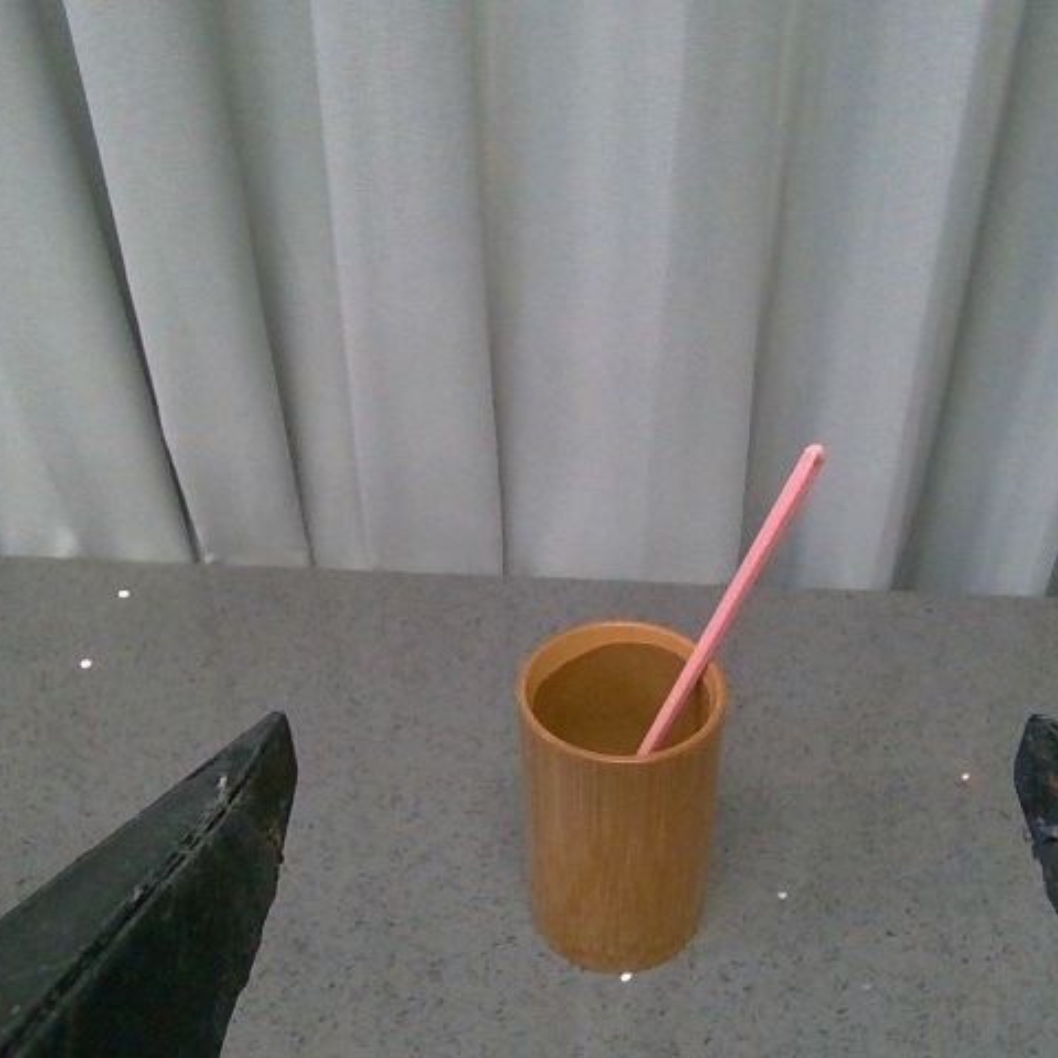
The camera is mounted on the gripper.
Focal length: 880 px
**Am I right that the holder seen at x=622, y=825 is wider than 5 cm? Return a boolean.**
True

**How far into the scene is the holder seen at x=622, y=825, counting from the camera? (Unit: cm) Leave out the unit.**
32.8

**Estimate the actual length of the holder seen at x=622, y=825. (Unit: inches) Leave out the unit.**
5.8

